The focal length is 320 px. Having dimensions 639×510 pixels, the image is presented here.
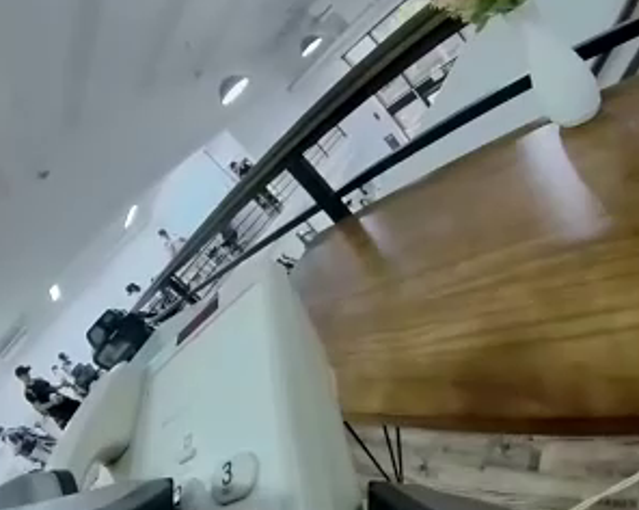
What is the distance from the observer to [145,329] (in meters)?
2.240

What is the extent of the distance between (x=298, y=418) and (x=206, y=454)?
3.8 centimetres

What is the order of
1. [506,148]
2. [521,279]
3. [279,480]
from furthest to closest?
[506,148] > [521,279] > [279,480]

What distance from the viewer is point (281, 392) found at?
93 millimetres

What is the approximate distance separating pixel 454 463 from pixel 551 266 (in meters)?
0.789

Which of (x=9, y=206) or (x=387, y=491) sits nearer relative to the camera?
(x=387, y=491)

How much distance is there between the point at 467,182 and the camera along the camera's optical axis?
22.08 inches

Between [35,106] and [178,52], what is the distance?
5.987 ft

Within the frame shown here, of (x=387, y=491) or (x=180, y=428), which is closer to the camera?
(x=387, y=491)

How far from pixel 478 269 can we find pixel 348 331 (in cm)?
18.9

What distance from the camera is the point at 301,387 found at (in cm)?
9.5

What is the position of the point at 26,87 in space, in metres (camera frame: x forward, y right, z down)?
(2.447, -2.798, -1.863)

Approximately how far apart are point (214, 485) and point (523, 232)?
395 mm

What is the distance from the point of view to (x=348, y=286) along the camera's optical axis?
22.54 inches

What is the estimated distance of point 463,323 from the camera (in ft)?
1.037

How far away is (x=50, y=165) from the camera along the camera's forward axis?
312.6 centimetres

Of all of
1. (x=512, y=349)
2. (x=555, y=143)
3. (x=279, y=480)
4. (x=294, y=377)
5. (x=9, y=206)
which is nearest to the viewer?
(x=279, y=480)

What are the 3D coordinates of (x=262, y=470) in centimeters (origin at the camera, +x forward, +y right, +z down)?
(7.9, -1.5, 6.1)

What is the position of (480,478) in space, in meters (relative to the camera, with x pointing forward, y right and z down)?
(0.713, 0.456, 0.571)

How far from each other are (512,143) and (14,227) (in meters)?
4.753

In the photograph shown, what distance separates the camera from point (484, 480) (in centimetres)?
70.2

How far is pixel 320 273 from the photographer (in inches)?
28.18

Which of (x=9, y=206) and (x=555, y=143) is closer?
(x=555, y=143)
